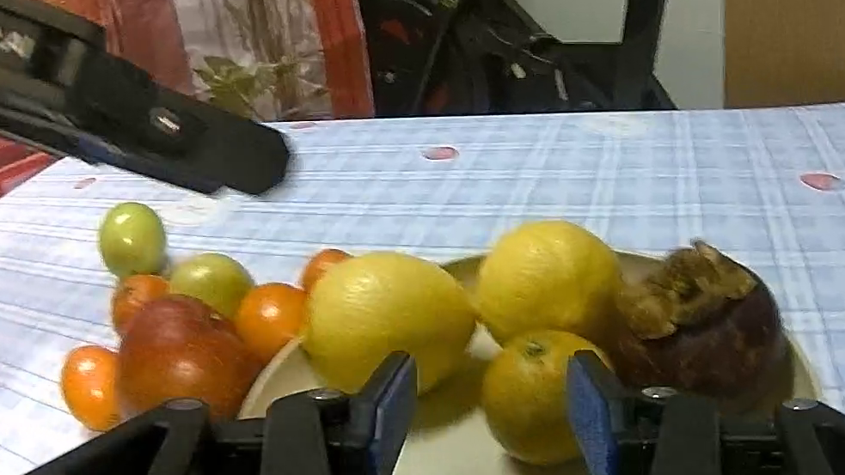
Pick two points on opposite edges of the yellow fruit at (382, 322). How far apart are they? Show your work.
Physical span ≈ 6.0 cm
Endpoints: (306, 322), (474, 322)
Span in the image = 474 - 306 = 168 px
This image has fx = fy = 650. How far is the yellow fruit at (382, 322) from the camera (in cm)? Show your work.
Depth = focal length × physical span / span in the image = 650 × 6.0 / 168 = 23.2 cm
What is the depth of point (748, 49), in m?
0.57
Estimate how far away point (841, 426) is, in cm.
7.9
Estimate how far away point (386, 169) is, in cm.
44.8
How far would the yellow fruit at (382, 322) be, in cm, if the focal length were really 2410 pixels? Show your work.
Depth = focal length × physical span / span in the image = 2410 × 6.0 / 168 = 86.1 cm
